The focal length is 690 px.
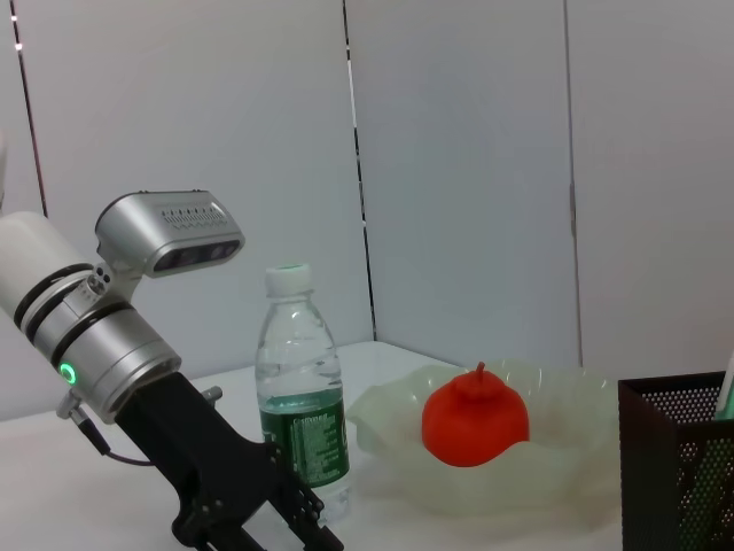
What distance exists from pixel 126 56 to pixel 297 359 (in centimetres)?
51.8

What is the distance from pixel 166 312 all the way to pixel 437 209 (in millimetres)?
359

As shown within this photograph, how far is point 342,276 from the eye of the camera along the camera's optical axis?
976 mm

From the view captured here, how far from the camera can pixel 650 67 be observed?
1.781 ft

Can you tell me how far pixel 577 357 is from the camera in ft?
2.180

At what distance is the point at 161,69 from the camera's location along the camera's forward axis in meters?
0.834

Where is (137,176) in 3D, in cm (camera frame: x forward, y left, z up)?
(83.4, 28.3, 12.0)

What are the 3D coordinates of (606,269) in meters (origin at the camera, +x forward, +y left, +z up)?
(0.615, -0.204, 0.007)

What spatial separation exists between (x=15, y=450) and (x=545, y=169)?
581mm

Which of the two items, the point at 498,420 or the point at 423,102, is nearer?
the point at 498,420

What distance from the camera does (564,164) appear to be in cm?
63.6

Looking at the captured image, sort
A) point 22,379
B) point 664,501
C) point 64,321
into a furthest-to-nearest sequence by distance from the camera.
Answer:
point 22,379 > point 64,321 > point 664,501

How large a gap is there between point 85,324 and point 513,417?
12.45 inches

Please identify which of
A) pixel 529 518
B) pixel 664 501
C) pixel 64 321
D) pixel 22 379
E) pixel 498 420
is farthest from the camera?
pixel 22 379

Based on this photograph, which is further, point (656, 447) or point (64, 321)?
point (64, 321)

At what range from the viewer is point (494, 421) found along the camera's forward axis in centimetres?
53.1

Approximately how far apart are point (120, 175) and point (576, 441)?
590mm

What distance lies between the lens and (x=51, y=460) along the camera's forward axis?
65.0cm

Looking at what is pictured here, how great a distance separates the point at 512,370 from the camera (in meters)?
0.624

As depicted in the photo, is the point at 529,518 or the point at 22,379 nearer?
the point at 529,518

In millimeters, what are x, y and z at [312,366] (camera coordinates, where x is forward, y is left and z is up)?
(476, 42, -62)

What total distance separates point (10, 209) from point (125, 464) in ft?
1.104

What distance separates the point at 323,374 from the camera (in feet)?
1.573
